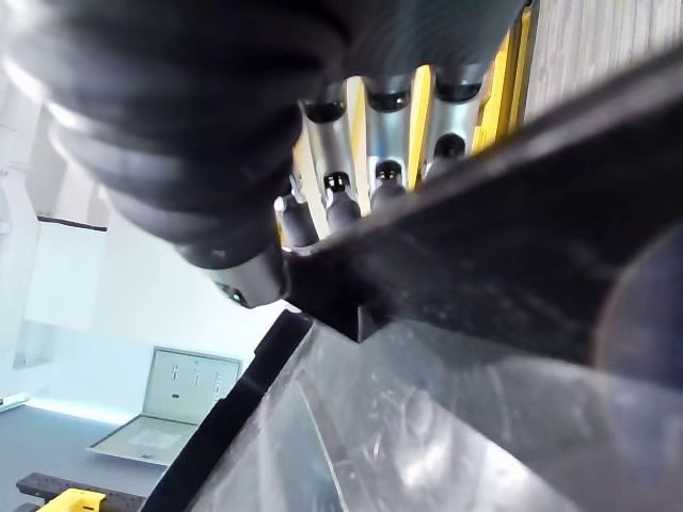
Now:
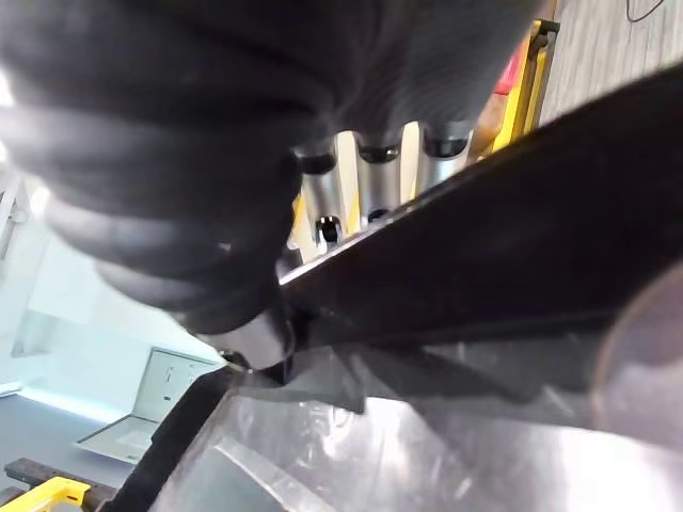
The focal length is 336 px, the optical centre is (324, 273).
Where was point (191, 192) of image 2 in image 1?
on the gripper
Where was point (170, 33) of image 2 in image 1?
on the gripper
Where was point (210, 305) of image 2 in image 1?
on the gripper
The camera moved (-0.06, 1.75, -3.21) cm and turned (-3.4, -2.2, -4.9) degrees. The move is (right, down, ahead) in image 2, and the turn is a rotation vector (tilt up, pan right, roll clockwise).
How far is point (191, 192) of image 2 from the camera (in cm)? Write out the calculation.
Same point in image 1: it moves with the camera, so can't triangulate
Depth ≈ 5.6 cm
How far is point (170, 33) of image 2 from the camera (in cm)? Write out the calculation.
Same point in image 1: it moves with the camera, so can't triangulate
Depth ≈ 4.4 cm
